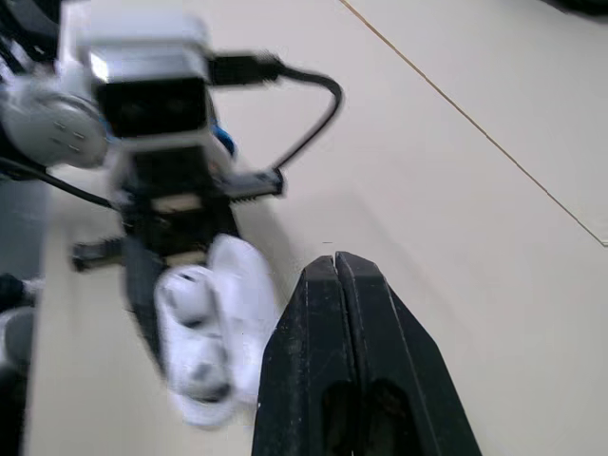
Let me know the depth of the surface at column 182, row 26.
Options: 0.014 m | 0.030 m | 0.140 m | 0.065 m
0.140 m
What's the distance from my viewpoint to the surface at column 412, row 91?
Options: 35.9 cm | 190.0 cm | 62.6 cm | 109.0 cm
35.9 cm
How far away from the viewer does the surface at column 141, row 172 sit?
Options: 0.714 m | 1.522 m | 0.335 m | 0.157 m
0.157 m
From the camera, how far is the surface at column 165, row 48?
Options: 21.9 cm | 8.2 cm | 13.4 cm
13.4 cm
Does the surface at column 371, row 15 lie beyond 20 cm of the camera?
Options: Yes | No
Yes
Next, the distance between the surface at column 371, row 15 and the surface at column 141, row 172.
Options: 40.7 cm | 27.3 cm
40.7 cm
